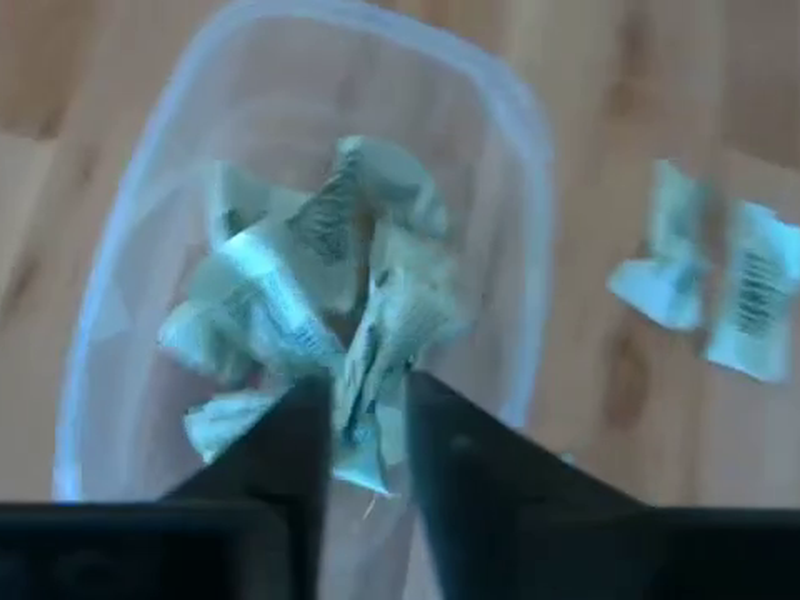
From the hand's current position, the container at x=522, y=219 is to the right.
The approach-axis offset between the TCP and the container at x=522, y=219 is 8.9 centimeters.
